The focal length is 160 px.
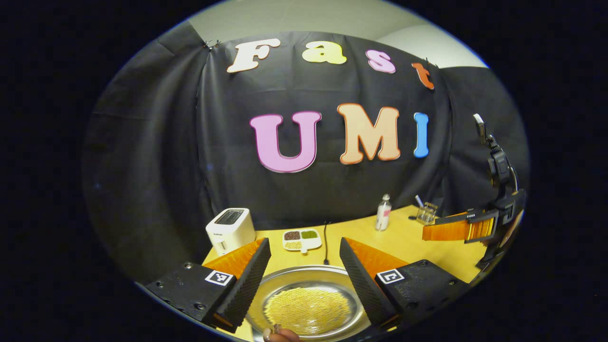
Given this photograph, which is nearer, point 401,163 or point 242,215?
point 242,215

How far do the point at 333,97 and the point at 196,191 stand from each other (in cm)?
83.9

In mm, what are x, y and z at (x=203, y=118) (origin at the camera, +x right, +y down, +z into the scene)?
(-503, -316, 582)

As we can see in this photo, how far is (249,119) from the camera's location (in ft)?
1.99

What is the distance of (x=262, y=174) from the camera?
0.68 m

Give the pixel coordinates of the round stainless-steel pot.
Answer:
(332, 278)

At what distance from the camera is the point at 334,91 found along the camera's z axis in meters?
0.58

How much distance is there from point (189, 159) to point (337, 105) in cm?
75.9

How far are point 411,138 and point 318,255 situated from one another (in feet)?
2.58

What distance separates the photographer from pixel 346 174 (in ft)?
2.25

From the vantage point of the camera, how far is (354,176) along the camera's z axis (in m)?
0.69

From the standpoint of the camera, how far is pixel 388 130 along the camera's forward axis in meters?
0.63

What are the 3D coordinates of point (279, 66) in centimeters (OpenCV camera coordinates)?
(-11.9, -57.6, 53.2)

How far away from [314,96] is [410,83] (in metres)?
0.64

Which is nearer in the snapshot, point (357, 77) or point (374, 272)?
point (374, 272)

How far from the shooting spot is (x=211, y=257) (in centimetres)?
43.3

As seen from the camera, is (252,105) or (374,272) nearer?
(374,272)

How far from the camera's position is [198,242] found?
560 mm
